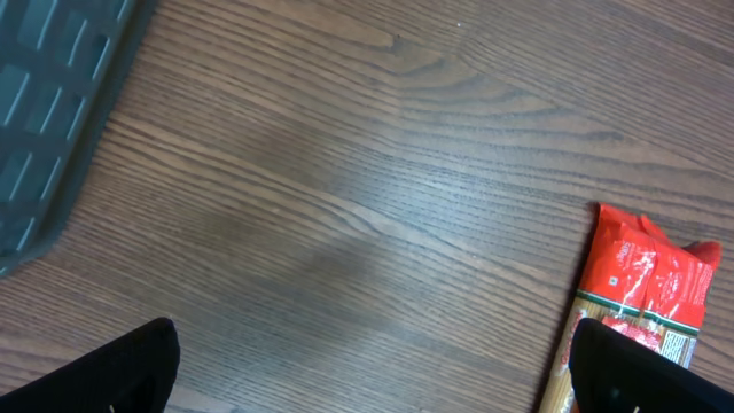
From the viewpoint of this photo, the point at column 630, row 168 is 279 millimeters away.
The distance from the camera to the point at column 711, row 191 is 284 millimeters.
From the point at column 541, row 226 to the point at column 630, row 168 it is 83 millimeters.
Looking through the camera, the point at column 435, row 262 is about 268 millimeters away.
